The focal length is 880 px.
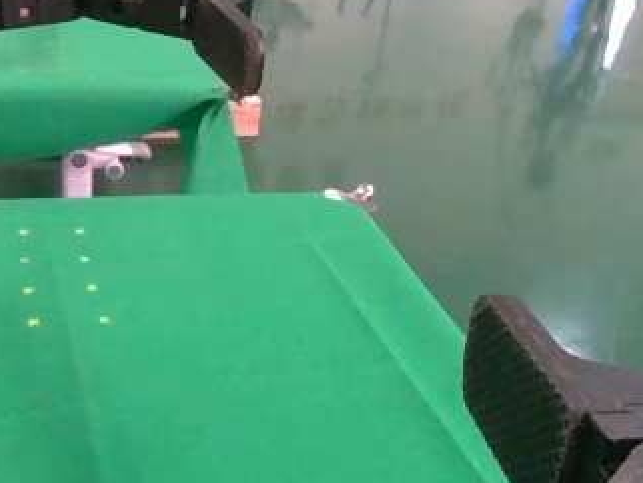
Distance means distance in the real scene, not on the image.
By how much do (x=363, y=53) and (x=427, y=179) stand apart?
0.950 metres

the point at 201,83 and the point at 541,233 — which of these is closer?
the point at 201,83

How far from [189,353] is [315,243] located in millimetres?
268

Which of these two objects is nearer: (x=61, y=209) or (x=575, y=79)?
(x=61, y=209)

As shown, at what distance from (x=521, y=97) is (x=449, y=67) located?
0.295 metres

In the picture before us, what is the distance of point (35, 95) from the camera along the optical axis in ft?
4.489

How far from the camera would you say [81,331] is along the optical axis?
0.867 meters

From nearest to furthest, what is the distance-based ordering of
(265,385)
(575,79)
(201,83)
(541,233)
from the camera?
(265,385) → (201,83) → (541,233) → (575,79)

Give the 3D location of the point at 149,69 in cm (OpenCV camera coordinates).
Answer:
(-29.4, -29.4, 147.3)

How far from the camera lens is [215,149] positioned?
1508 mm

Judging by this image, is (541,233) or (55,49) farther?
(541,233)

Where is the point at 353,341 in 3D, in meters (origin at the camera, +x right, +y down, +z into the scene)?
(0.029, 0.103, 0.919)

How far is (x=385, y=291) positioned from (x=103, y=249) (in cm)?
32.7

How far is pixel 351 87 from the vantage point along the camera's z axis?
3.026 metres

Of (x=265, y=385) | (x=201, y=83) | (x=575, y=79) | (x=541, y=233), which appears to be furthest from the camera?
(x=575, y=79)

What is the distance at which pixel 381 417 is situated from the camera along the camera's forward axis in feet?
2.709

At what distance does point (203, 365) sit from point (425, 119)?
2099 millimetres

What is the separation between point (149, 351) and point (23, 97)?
685 millimetres

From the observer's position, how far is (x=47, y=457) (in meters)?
0.711

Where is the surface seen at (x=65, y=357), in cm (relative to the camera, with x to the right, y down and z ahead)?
(-25.1, 11.4, 82.9)

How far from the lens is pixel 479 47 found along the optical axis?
3.451 m

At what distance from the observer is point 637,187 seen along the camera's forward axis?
259.7 centimetres

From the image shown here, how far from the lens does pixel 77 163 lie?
1.565 metres
